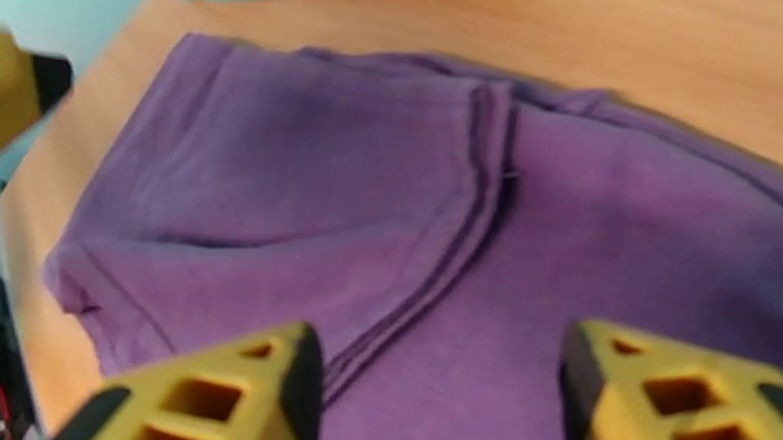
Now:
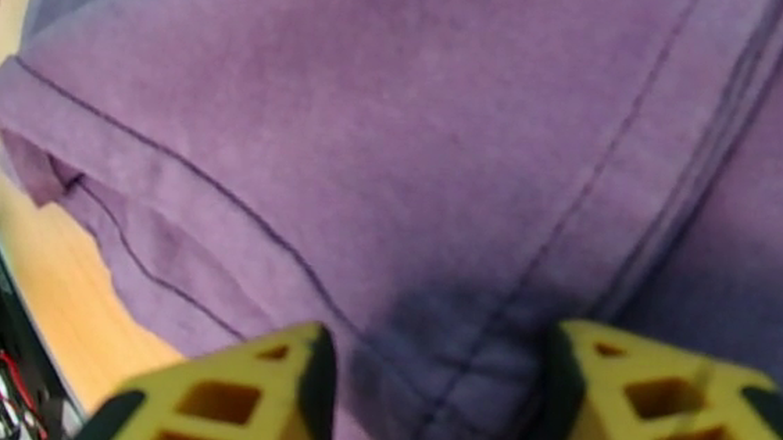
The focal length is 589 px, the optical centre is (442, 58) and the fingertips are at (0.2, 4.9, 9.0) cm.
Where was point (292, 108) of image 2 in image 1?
[197, 322]
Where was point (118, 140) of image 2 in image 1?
[126, 304]
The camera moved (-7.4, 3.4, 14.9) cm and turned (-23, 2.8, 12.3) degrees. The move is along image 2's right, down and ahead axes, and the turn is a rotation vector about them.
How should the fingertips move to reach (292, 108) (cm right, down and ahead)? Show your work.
Same point in image 1: (197, 322)
Lens distortion: too large to triangulate
Depth ≈ 12.0 cm
Right of the camera ≈ -3.2 cm
Down from the camera ≈ 1.1 cm
Offset = (right, down, depth) - fingertips = (-3.2, 1.1, 12.0) - (0.2, 4.9, 9.0) = (-3.4, -3.8, 3.0) cm
Would the fingertips close on that exact spot? no
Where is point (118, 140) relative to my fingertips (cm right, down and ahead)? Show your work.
Same point in image 1: (126, 304)
Lens distortion: too large to triangulate
Depth ≈ 13.4 cm
Right of the camera ≈ -8.5 cm
Down from the camera ≈ 2.2 cm
Offset = (right, down, depth) - fingertips = (-8.5, 2.2, 13.4) - (0.2, 4.9, 9.0) = (-8.7, -2.7, 4.4) cm
Would the fingertips close on that exact spot? no
